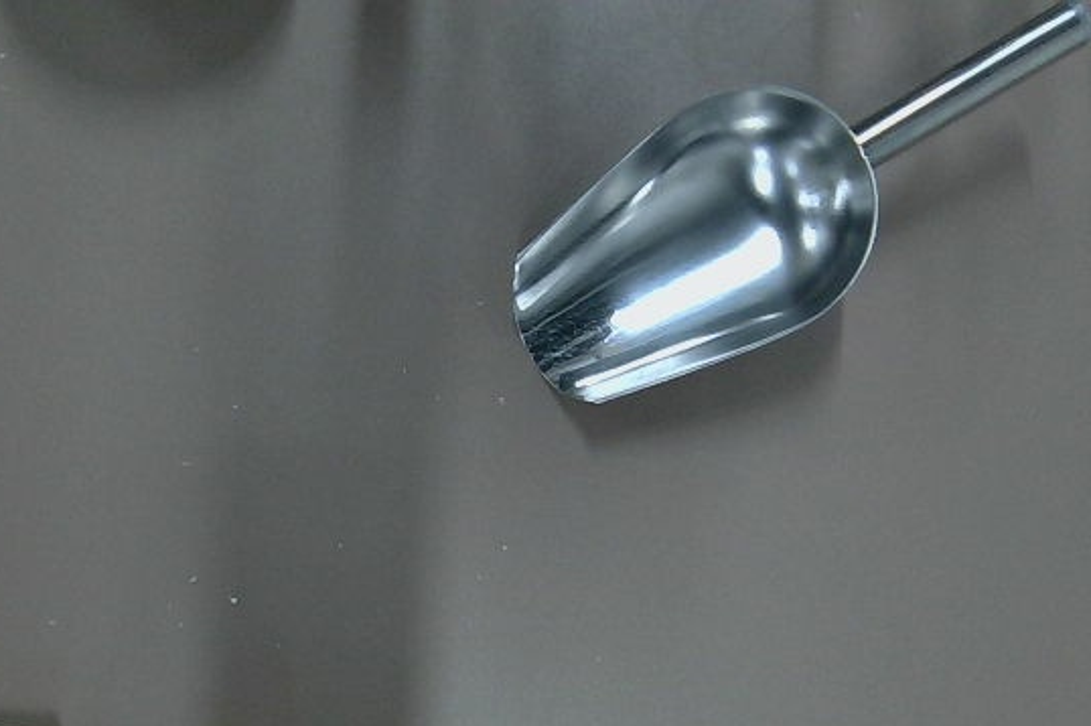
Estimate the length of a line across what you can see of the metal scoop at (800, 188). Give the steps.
Physical size ≈ 21.6 cm
Endpoints: (520, 329), (1022, 78)
Size in pixels = √((1022 − 520)² + (329 − 78)²) = 561 px
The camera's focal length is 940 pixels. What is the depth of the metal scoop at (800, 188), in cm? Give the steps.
Distance from the camera = focal length × physical size ÷ size in pixels = 940 × 21.6 ÷ 561 = 36.2 cm
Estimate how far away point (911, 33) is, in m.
0.407
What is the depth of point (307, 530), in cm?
40.7
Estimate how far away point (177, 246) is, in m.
0.413
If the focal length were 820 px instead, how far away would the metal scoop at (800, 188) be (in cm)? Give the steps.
Distance from the camera = focal length × physical size ÷ size in pixels = 820 × 21.6 ÷ 561 = 31.6 cm
